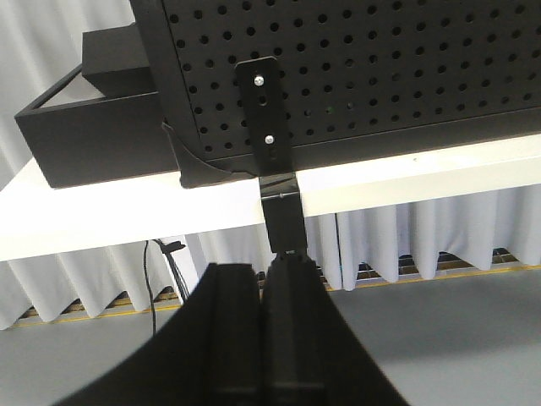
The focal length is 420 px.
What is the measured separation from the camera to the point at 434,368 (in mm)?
1096

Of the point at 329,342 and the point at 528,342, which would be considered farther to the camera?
the point at 528,342

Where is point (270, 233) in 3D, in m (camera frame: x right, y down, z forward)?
(0.007, 0.038, 0.330)

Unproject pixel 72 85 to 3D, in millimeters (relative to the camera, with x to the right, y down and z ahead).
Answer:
(-192, -102, 429)

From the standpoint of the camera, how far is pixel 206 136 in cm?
32.4

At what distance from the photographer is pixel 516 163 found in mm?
310

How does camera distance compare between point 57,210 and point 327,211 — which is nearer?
point 327,211

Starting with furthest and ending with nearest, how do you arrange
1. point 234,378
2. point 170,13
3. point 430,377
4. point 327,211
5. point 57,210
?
1. point 430,377
2. point 57,210
3. point 327,211
4. point 170,13
5. point 234,378

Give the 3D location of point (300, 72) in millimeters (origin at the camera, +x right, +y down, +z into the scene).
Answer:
(28, -81, 298)

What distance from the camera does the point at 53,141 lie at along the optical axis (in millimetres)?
360

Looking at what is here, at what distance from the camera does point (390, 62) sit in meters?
0.293

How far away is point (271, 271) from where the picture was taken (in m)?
0.106

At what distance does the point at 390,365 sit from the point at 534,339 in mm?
386

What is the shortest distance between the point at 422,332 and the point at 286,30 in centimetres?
113.8

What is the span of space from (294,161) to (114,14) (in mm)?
839

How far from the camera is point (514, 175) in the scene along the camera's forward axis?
31.4cm

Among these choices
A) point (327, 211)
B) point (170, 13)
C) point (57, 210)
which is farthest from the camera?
point (57, 210)

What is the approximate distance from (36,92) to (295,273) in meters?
1.130

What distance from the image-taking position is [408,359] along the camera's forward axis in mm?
1130

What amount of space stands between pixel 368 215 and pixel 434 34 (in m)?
1.011

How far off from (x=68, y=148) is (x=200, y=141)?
125mm

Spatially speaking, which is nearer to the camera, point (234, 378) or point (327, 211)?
point (234, 378)

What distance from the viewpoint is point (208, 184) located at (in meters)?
0.347
